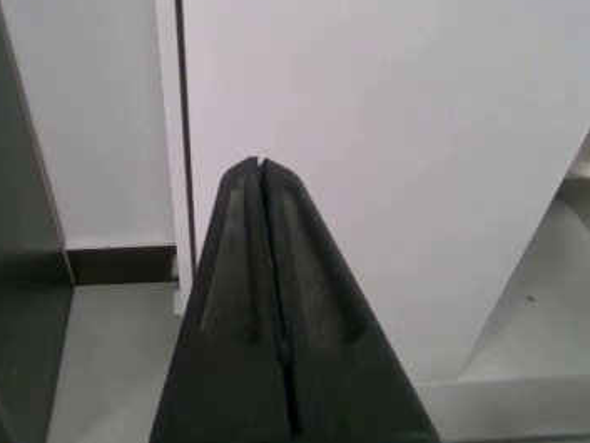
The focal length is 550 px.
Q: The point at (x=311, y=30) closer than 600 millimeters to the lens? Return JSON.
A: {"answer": true}
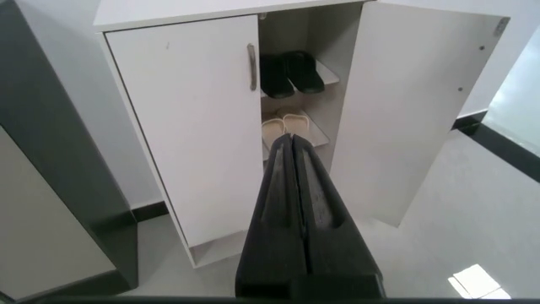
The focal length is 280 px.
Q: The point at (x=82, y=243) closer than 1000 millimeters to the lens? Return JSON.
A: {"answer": true}
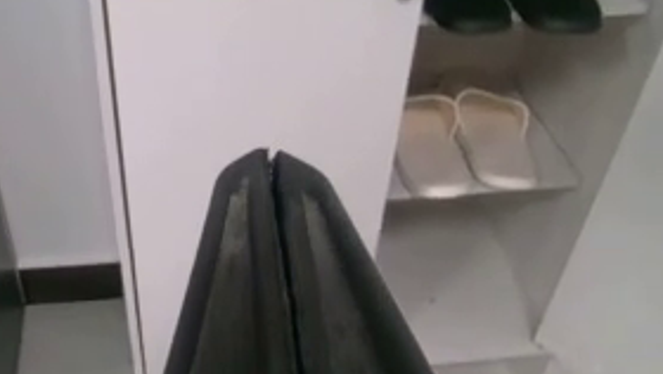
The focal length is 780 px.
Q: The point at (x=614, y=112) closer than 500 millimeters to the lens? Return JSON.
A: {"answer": false}
